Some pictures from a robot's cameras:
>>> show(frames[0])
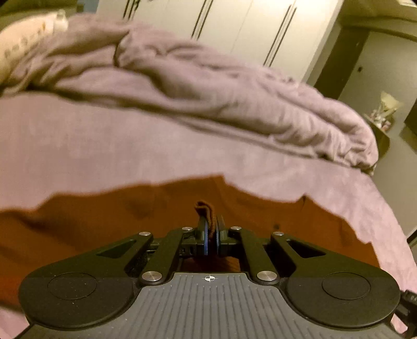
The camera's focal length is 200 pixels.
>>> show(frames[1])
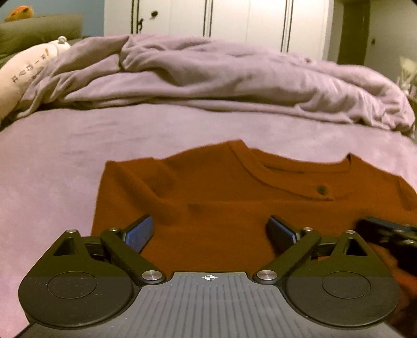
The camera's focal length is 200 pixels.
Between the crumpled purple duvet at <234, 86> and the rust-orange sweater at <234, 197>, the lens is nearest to the rust-orange sweater.
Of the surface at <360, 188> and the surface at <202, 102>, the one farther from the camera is the surface at <202, 102>.
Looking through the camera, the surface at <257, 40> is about 158 centimeters away.
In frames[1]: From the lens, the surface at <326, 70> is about 48 centimeters away.
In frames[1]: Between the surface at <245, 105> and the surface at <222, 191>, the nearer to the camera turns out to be the surface at <222, 191>.
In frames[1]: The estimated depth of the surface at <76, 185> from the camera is 19 centimeters.
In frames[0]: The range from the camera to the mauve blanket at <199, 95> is 43 centimeters.
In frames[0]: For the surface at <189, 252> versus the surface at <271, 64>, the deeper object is the surface at <271, 64>.
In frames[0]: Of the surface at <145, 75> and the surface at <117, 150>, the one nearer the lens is the surface at <117, 150>.
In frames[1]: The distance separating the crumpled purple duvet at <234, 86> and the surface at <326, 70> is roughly 36 centimeters.
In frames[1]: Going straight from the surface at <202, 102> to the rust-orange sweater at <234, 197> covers 28 centimeters.
